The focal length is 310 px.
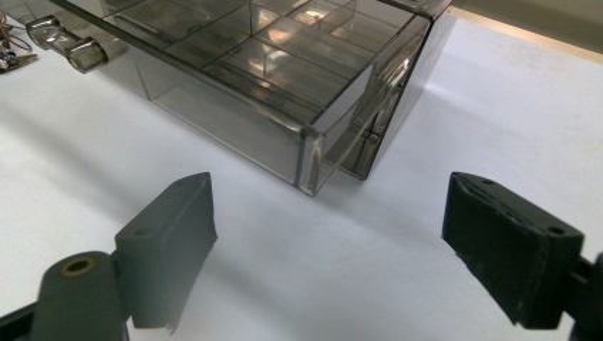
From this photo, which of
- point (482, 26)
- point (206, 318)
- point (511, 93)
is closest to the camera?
point (206, 318)

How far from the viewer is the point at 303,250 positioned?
16.2cm

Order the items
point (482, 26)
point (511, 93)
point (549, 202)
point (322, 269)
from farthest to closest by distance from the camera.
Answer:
point (482, 26)
point (511, 93)
point (549, 202)
point (322, 269)

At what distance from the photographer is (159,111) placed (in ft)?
0.71

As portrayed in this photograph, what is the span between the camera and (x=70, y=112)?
0.685ft

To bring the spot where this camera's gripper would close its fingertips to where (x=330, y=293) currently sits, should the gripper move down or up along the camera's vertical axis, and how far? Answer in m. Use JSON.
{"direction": "down", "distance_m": 0.053}

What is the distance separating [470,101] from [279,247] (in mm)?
213

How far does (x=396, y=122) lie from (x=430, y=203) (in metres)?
0.05

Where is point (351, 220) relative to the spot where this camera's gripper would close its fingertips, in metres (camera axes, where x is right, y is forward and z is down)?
(0.020, 0.064, 0.022)

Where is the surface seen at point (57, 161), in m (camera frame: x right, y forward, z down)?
(-0.144, 0.182, -0.005)

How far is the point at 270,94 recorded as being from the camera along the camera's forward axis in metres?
0.19

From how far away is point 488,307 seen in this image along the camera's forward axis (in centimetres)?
15.2

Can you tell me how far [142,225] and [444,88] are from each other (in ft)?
0.90

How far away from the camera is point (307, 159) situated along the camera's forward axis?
89 mm

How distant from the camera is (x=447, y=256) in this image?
0.550ft

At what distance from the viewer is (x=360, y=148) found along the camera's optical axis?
7.02 inches

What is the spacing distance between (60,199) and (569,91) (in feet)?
1.38

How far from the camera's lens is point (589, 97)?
11.46 inches

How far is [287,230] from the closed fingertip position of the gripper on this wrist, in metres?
0.06

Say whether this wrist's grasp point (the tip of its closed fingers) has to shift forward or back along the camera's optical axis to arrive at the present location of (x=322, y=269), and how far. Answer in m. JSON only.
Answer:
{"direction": "forward", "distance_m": 0.044}

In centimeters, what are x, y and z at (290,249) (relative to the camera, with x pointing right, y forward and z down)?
(-0.5, 16.1, 4.1)

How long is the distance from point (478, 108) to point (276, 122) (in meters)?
0.24

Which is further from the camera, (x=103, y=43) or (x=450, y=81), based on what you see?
(x=450, y=81)

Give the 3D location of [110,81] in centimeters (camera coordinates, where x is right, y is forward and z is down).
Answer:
(-14.5, 23.3, -6.7)

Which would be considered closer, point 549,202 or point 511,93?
point 549,202

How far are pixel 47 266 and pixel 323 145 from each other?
5.75 inches

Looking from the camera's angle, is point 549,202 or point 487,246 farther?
point 549,202
